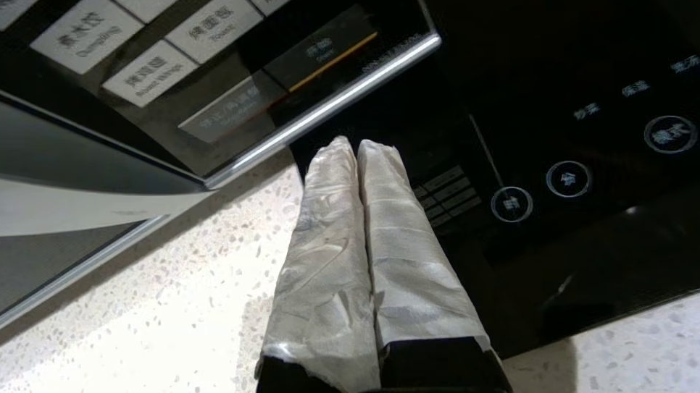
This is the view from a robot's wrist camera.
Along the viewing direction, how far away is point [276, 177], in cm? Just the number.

21.3

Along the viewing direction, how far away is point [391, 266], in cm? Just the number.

9.0

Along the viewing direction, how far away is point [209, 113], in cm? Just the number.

15.6

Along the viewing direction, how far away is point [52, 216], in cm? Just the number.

13.2

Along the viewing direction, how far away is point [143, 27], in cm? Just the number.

11.8

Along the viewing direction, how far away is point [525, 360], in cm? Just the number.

15.9

